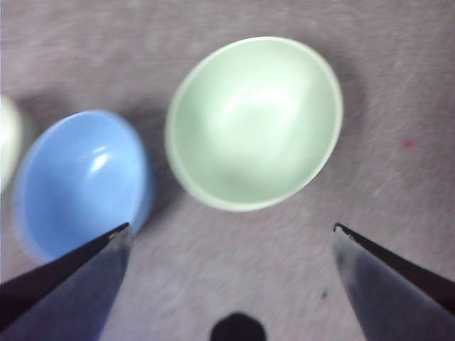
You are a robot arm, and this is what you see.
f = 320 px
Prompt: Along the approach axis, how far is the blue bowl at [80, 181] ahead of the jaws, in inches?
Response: 7.7 inches

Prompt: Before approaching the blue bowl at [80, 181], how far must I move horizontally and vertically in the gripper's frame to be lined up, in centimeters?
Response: Left: 15.9 centimeters, down: 6.2 centimeters

